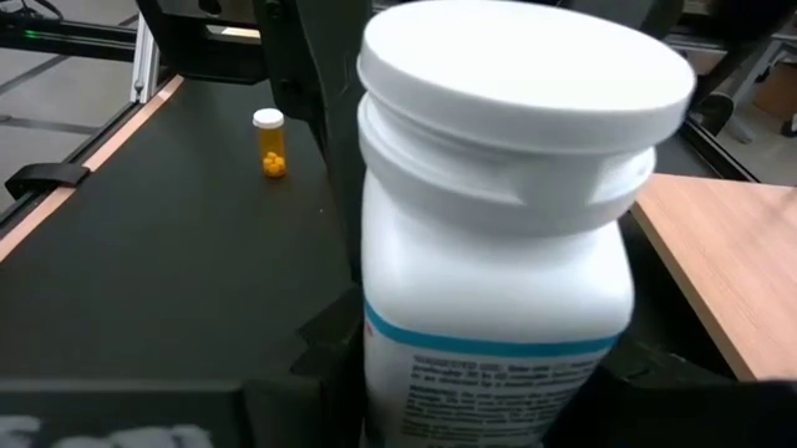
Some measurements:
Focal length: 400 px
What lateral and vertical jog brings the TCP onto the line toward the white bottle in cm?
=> right: 0.2; up: 5.4
